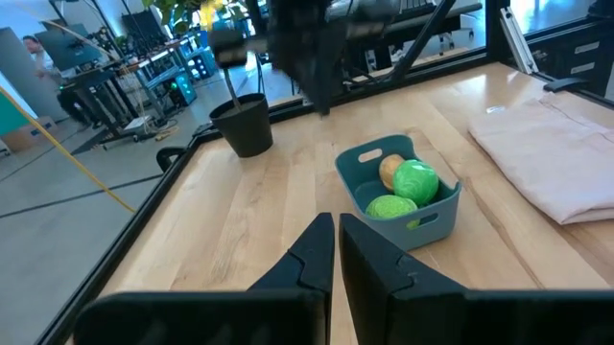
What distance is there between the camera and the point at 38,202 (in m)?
3.364

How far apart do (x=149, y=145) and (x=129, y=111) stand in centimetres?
92.3

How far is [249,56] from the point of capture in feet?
1.009

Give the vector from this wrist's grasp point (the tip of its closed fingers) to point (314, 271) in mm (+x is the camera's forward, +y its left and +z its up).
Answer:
(-44, 9, -1)

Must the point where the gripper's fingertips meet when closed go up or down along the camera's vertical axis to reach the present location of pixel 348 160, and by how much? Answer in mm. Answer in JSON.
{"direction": "up", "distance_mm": 39}

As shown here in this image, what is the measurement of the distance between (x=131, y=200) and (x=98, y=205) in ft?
1.305

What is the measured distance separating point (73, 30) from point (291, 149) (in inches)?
180.99

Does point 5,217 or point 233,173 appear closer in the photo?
point 233,173

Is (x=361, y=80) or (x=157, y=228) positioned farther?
(x=361, y=80)

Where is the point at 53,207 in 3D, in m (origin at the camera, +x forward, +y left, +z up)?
(3.117, 2.602, -0.325)

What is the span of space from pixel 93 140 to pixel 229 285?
517.1 centimetres

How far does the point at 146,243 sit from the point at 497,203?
492 mm

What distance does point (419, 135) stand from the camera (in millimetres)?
516

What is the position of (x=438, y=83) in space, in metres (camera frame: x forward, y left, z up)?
(0.679, -0.284, 0.202)

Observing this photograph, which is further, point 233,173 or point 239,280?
point 233,173

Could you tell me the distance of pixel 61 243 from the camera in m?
2.425

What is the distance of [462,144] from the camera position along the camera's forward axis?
18.11 inches

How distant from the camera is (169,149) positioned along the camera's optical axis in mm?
727

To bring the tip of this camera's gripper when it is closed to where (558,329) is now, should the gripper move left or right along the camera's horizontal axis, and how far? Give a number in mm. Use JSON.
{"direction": "right", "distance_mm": 20}

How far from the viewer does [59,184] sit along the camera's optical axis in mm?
3662

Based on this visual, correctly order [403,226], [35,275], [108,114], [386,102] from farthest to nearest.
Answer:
[108,114]
[35,275]
[386,102]
[403,226]

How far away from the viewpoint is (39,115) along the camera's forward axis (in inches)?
189.48

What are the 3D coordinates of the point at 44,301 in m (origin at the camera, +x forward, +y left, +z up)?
(1.874, 1.615, -0.768)

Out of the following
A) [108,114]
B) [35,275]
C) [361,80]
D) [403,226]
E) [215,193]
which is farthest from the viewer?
[108,114]

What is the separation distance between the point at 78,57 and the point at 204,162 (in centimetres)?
411.4

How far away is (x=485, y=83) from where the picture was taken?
60.9 cm

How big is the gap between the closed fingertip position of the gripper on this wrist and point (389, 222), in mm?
201
